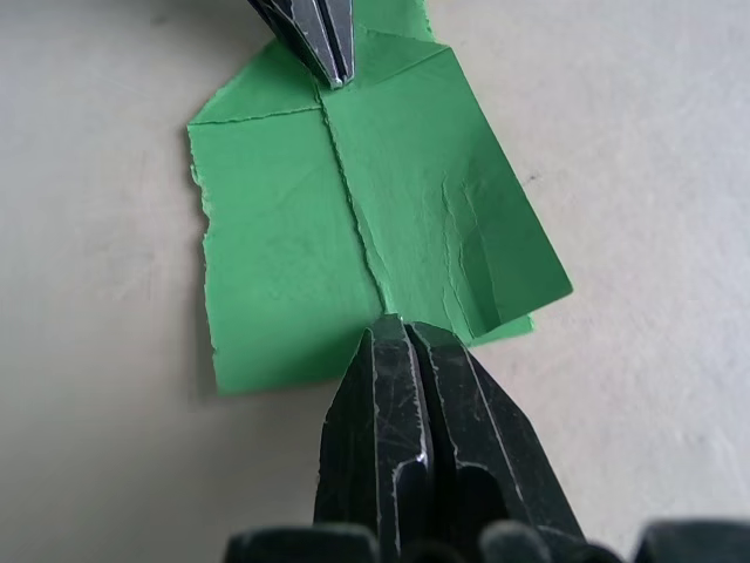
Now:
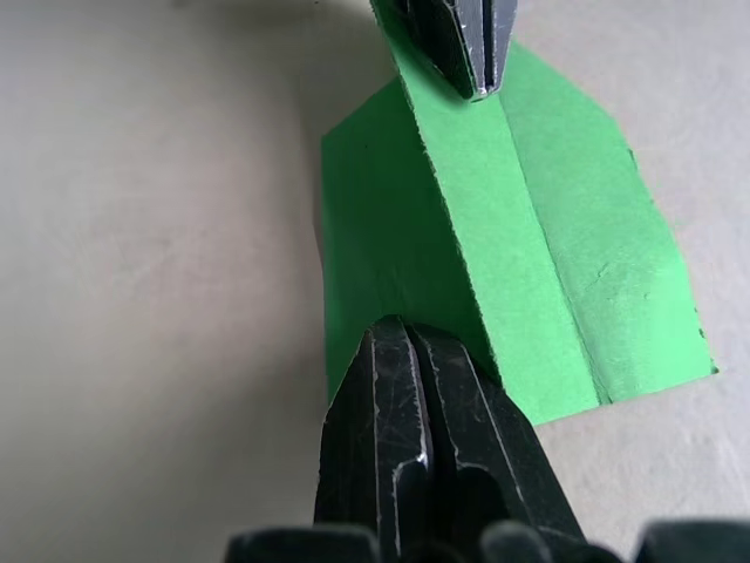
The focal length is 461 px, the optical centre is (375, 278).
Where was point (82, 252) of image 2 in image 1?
[81, 264]
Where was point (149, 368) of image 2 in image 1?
[140, 370]
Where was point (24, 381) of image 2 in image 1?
[34, 384]
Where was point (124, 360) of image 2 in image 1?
[119, 363]
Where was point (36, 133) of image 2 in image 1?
[41, 154]
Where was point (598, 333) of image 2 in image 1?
moved
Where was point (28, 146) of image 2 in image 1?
[34, 167]
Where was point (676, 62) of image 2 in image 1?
[691, 18]
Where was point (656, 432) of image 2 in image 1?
[649, 427]
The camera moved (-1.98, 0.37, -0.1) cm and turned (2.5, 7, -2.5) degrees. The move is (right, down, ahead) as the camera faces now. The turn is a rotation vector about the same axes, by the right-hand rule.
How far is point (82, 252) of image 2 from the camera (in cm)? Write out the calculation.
In image 1: (81, 264)
Lens distortion: small
Without the rotation = (81, 264) rotated by (-2.5, -7, 2.5) degrees = (-4, 268)
Shift in x = -4 - 82 = -86 px
Pixels from centre = -4 - 375 = -379 px
Depth = (focal length * move right - pixels from centre * move ahead) / shift = (461 * (-1.98) - (-379) * (-0.1)) / (-86) = (-912.78 - 37.9) / (-86) = -950.68 / (-86) = 11.1 cm
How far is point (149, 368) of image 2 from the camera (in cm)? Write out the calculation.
In image 1: (140, 370)
Lens distortion: small
Without the rotation = (140, 370) rotated by (-2.5, -7, 2.5) degrees = (56, 386)
Shift in x = 56 - 149 = -93 px
Pixels from centre = 56 - 375 = -319 px
Depth = (focal length * move right - pixels from centre * move ahead) / shift = (461 * (-1.98) - (-319) * (-0.1)) / (-93) = (-912.78 - 31.9) / (-93) = -944.68 / (-93) = 10.2 cm
